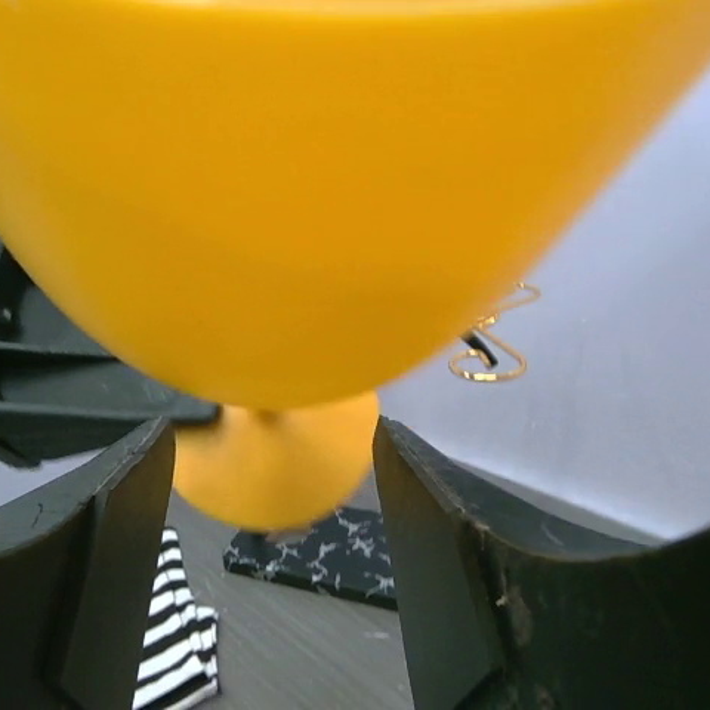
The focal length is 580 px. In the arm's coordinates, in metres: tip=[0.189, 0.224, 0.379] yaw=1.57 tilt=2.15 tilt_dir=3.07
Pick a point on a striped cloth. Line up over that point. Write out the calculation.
Striped cloth: at (178, 676)
Going straight down, the gripper lands: below the image
Error right in the image ≈ -0.124 m
Error up in the image ≈ 0.266 m
Image right, in the arm's axes = (cos(yaw), sin(yaw)) = (cos(1.57), sin(1.57)) = (0.001, 1.000)
Image up, in the arm's axes = (-sin(yaw), cos(yaw)) = (-1.000, 0.001)
Move = error right · image right + error up · image up = -0.124 · (0.001, 1.000) + 0.266 · (-1.000, 0.001) = (-0.266, -0.124) m
Target = tip + move = (0.189, 0.224) + (-0.266, -0.124) = (-0.077, 0.100) m
Distance to move = √((-0.266)² + (-0.124)²) = 0.293 m
Lined up before moving (within 0.02 m)? 0.293 ≥ 0.02, so no
